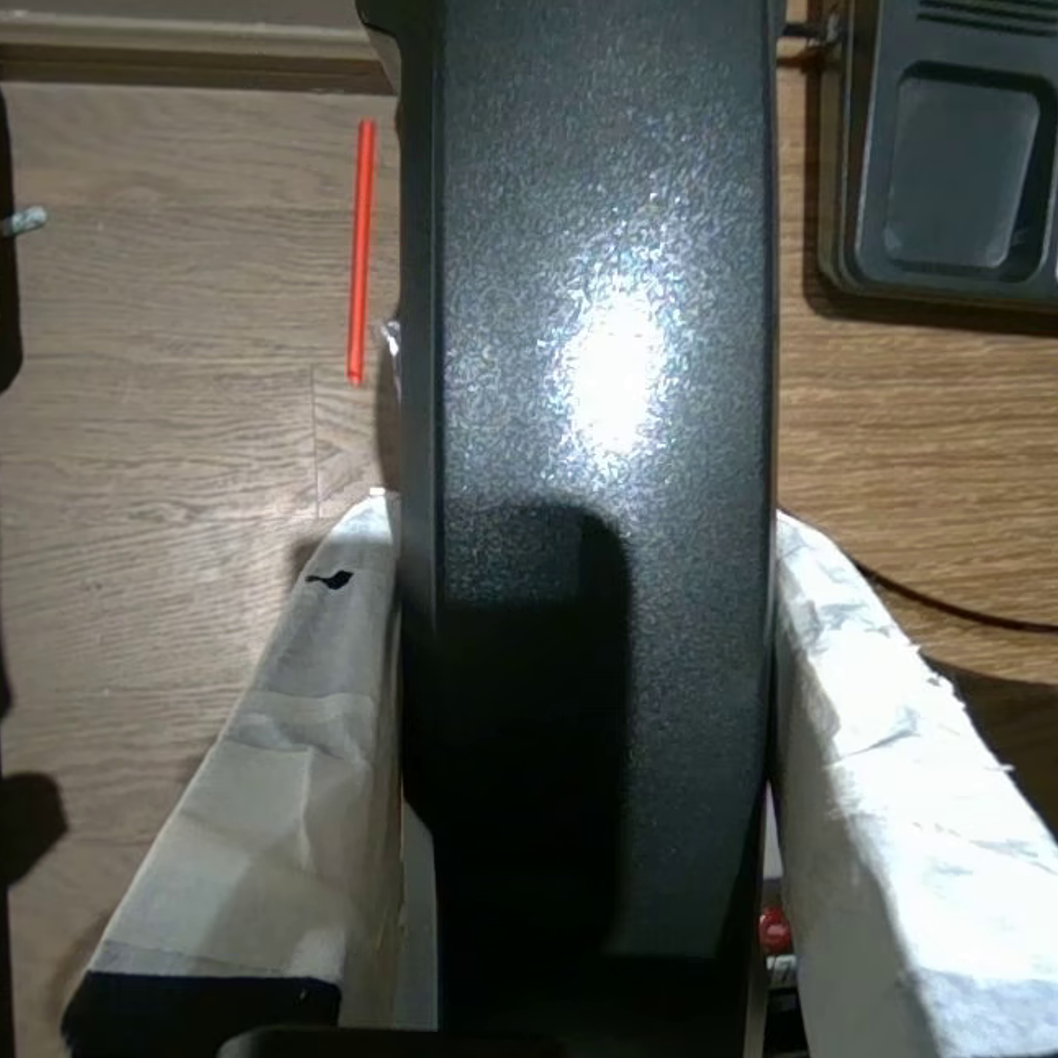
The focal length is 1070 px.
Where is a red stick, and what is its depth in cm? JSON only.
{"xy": [362, 202], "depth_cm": 93.8}
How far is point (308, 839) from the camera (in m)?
0.066
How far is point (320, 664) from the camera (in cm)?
8.4
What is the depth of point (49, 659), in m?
0.869
